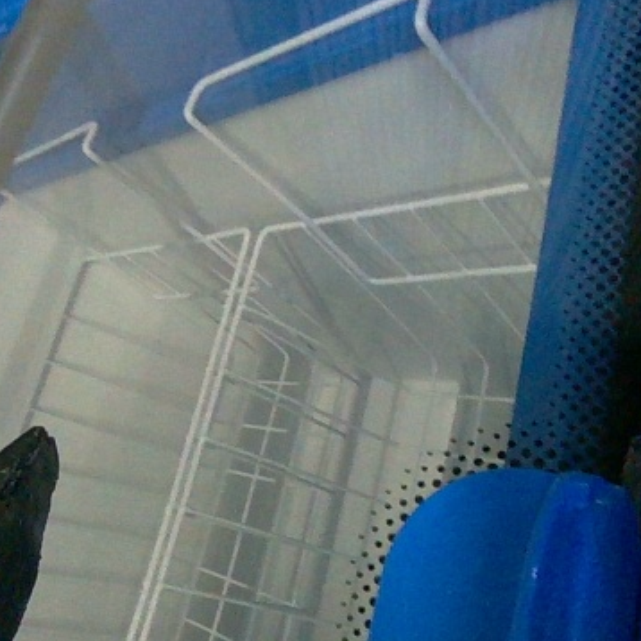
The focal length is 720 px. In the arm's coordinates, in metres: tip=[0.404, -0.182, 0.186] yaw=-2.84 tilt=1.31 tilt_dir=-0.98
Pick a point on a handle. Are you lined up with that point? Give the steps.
Handle: pixel (509, 602)
Spot straight below the gripper: (439, 506)
Offset right in the image ≈ 0.009 m
Offset up in the image ≈ -0.018 m
Image right, in the arm's axes = (cos(yaw), sin(yaw)) = (cos(-2.84), sin(-2.84)) = (-0.955, -0.297)
Image up, in the arm's axes = (-sin(yaw), cos(yaw)) = (0.297, -0.955)
Move = offset right × image right + offset up × image up = 0.009 × (-0.955, -0.297) + (-0.018) × (0.297, -0.955) = (-0.014, 0.015) m
Goal = tip + move = (0.404, -0.182) + (-0.014, 0.015) = (0.390, -0.167) m
Length of the move = √((-0.014)² + 0.015²) = 0.021 m
Lined up (within 0.02 m)? 0.021 ≥ 0.02, so no
